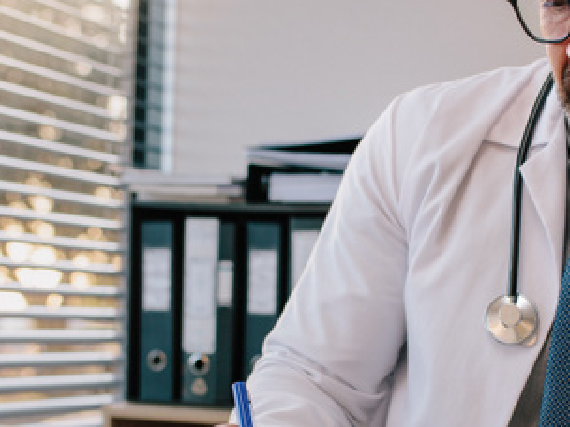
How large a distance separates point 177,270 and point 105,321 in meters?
0.55

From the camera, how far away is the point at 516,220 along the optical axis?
140 centimetres

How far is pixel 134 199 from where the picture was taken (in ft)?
8.18

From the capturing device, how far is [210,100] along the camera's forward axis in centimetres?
312

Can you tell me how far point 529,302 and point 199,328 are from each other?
1146 millimetres

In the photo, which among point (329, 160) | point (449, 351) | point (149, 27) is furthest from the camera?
point (149, 27)

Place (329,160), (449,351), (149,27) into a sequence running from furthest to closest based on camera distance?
(149,27) → (329,160) → (449,351)

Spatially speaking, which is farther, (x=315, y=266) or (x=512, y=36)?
(x=512, y=36)

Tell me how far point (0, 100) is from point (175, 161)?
0.63 m

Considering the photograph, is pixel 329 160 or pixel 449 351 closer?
pixel 449 351

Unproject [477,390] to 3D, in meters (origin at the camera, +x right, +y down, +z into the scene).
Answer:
(0.23, 0.21, 1.36)

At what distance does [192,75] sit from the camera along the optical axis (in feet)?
10.3

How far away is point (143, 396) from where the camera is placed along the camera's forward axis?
2447 millimetres

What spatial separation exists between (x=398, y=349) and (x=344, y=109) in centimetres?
149

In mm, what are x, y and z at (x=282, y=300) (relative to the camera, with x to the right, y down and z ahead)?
(-5, 180, 2350)

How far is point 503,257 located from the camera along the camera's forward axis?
4.69ft

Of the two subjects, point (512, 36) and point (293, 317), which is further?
point (512, 36)

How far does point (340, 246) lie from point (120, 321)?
1.47 meters

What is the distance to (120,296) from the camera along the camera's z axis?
2946 millimetres

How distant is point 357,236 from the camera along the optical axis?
5.15ft

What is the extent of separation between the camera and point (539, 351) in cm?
134

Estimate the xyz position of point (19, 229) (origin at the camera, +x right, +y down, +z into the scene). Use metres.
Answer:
(-0.60, 0.04, 2.66)

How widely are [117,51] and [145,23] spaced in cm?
17
